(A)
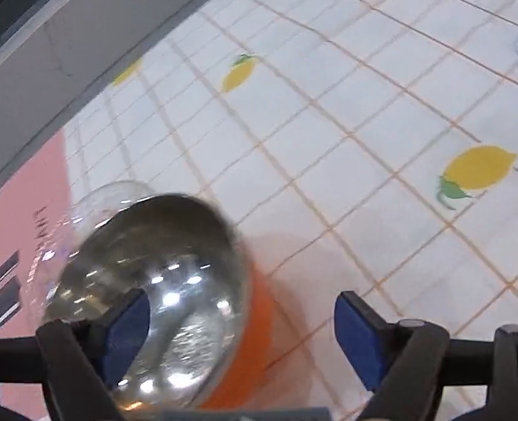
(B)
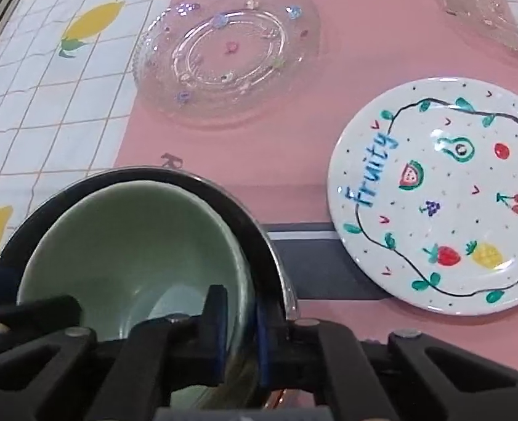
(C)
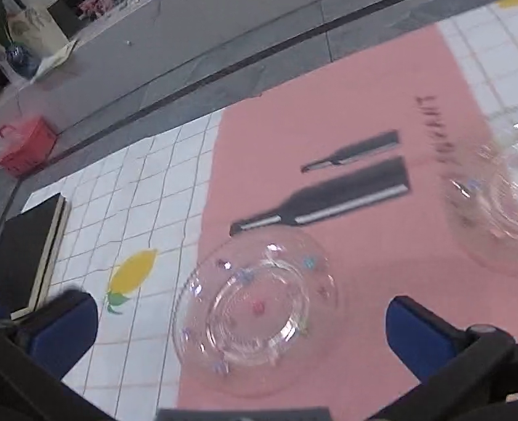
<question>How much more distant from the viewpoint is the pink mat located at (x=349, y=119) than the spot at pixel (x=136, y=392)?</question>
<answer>0.075 m.</answer>
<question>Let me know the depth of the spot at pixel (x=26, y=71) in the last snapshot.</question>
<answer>1.824 m.</answer>
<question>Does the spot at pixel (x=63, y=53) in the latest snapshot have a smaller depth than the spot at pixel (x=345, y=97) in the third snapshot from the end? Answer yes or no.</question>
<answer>No.</answer>
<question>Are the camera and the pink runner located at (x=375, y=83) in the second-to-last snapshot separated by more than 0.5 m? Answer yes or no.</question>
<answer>No.</answer>
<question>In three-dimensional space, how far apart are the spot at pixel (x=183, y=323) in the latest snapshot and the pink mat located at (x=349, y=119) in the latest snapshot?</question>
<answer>0.257 m.</answer>
